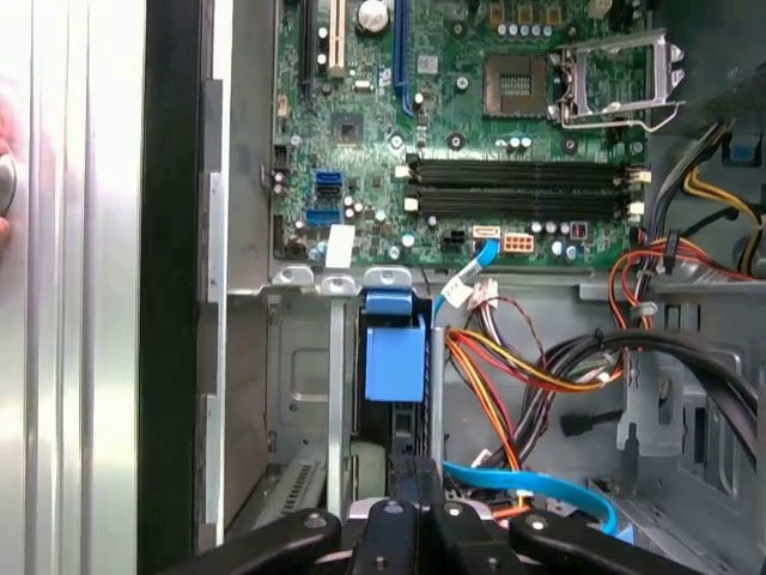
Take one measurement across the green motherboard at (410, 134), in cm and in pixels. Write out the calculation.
True span ≈ 24.3 cm
Edges: (274, 134), (644, 134)
Apparent span = 644 − 274 = 370 px
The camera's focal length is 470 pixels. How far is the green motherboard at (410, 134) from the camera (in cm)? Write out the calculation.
Distance from the camera = focal length × true span ÷ apparent span = 470 × 24.3 ÷ 370 = 30.9 cm
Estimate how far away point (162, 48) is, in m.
0.155
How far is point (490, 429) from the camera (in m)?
0.326
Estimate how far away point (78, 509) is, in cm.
33.4
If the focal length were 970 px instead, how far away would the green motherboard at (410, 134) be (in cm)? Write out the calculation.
Distance from the camera = focal length × true span ÷ apparent span = 970 × 24.3 ÷ 370 = 63.7 cm
